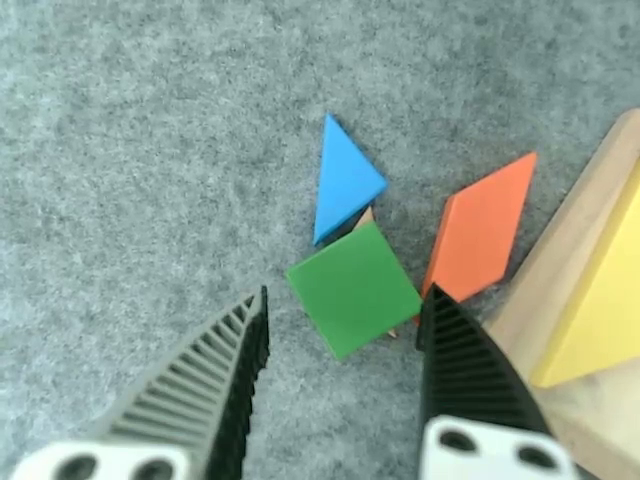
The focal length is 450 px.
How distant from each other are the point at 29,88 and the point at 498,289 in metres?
0.171

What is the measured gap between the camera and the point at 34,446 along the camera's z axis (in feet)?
0.491

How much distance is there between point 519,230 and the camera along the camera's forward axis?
15.9cm

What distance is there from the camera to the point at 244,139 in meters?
0.153

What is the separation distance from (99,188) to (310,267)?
2.95 inches

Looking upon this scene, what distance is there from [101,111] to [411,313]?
119 millimetres

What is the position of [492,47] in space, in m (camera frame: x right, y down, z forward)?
(0.063, -0.065, 0.158)

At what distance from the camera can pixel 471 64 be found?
0.516 feet

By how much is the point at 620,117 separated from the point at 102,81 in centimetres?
17.7

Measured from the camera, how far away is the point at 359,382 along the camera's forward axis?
6.08 inches

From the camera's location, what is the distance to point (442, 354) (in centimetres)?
10.1

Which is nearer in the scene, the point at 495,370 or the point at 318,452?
the point at 495,370

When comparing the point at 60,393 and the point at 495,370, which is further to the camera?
the point at 60,393

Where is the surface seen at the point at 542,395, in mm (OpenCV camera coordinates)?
(80, 55, 156)

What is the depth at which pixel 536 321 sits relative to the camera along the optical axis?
15.5 centimetres

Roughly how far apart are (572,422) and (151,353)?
0.477 feet

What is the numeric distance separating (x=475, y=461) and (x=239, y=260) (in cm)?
9.9

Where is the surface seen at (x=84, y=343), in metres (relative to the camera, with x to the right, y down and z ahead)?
(-0.074, 0.035, 0.151)

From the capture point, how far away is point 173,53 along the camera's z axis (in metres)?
0.152

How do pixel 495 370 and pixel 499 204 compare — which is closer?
pixel 495 370

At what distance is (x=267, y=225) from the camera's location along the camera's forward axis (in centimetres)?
15.3
